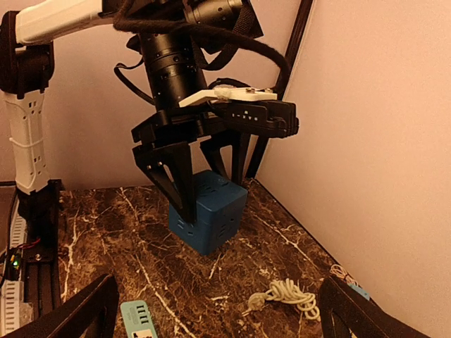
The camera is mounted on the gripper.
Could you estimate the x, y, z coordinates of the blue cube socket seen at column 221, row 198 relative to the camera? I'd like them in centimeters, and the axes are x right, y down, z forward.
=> (0.3, 2.7, 22.2)
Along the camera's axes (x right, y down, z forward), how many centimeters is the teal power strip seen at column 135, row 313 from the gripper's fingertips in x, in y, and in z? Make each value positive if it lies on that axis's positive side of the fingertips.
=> (-14.6, 19.9, 26.1)
